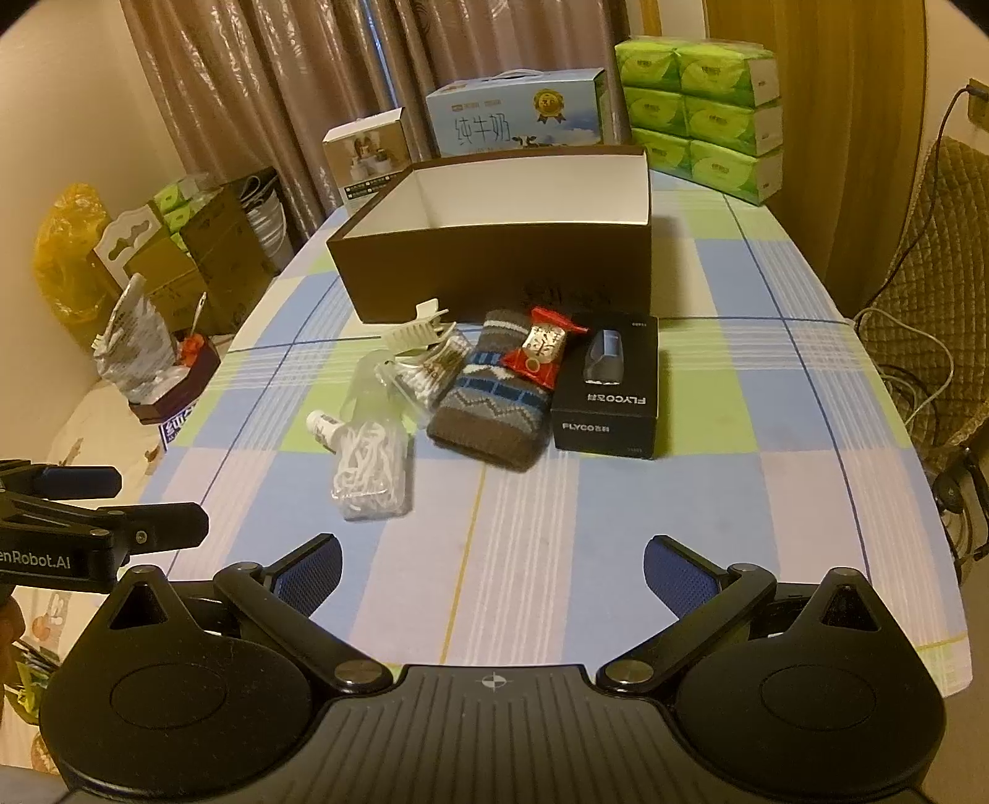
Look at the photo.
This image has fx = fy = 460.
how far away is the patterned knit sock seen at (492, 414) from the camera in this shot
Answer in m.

0.363 metres or so.

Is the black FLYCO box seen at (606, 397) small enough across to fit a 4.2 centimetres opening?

No.

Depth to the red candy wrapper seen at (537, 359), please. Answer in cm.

Its depth is about 36.4 centimetres.

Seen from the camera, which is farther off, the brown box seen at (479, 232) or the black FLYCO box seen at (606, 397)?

The brown box, I'd say.

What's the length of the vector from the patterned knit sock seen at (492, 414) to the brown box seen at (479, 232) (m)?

Estimated: 0.177 metres.

